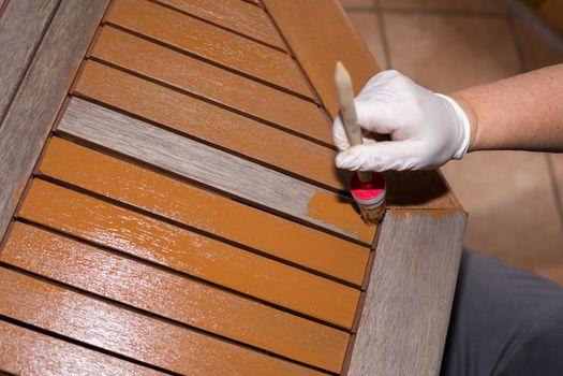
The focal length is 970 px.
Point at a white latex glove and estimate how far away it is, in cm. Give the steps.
Pixel: (405, 126)
Endpoints: (332, 131), (469, 124)
Apparent size = √((469 − 332)² + (131 − 124)²) = 137 px
Real size ≈ 13.6 cm
Distance from the camera = focal length × real size / apparent size = 970 × 13.6 / 137 = 96.3 cm
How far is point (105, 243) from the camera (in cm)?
91.0
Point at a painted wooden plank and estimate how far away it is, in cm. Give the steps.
Pixel: (174, 297)
Endpoints: (10, 242), (344, 351)
Apparent size = √((344 − 10)² + (351 − 242)²) = 351 px
Real size ≈ 32.9 cm
Distance from the camera = focal length × real size / apparent size = 970 × 32.9 / 351 = 90.9 cm
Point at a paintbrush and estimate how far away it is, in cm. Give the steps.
Pixel: (360, 179)
Endpoints: (339, 61), (375, 222)
Apparent size = √((375 − 339)² + (222 − 61)²) = 165 px
Real size ≈ 15.8 cm
Distance from the camera = focal length × real size / apparent size = 970 × 15.8 / 165 = 92.9 cm
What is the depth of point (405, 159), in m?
0.96
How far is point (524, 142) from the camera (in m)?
1.06
